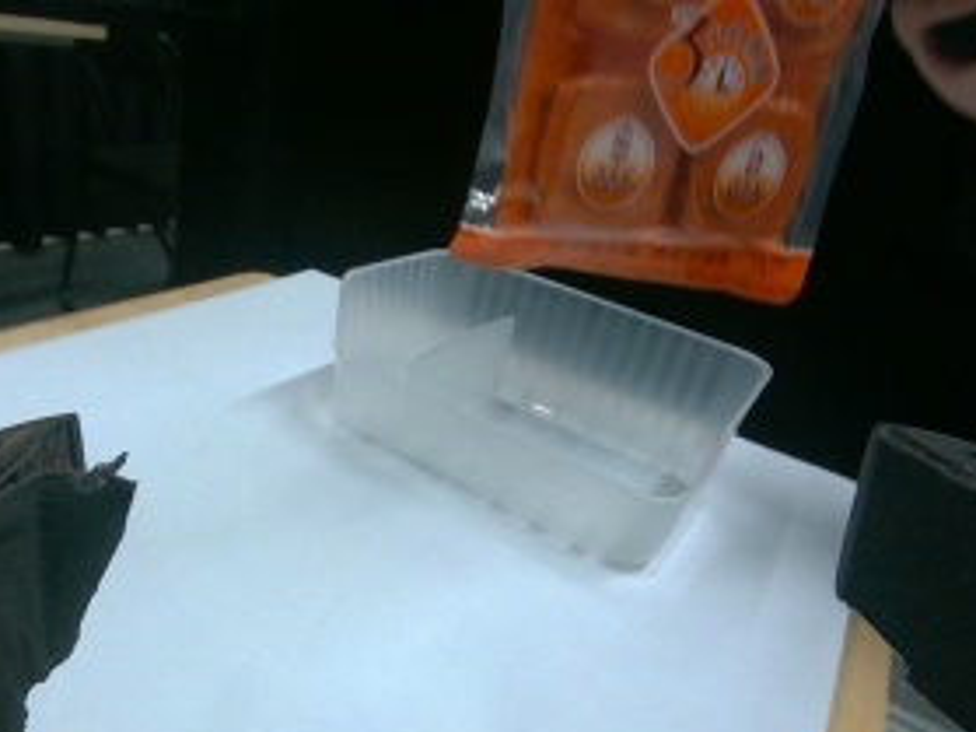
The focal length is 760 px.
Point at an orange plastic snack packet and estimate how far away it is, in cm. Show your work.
Location: (669, 110)
Edge pixels: (492, 107), (839, 154)
Size in pixels = sqrt((839 - 492)**2 + (154 - 107)**2) = 350 px
True size ~ 15.1 cm
Distance = focal length * true size / size in pixels = 760 * 15.1 / 350 = 32.8 cm
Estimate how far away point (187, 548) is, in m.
0.358
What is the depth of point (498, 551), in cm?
39.6
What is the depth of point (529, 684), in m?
0.318
